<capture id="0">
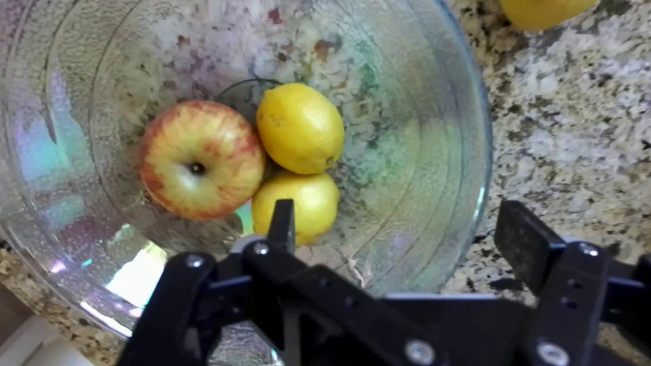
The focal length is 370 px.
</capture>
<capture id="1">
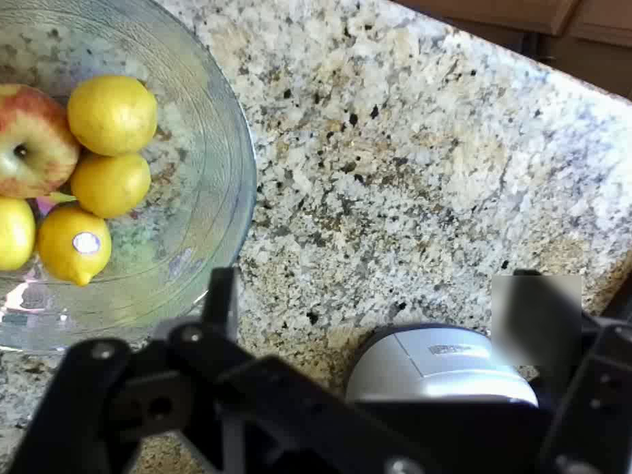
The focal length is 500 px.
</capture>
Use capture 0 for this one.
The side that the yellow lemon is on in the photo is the right.
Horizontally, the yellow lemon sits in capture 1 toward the left.
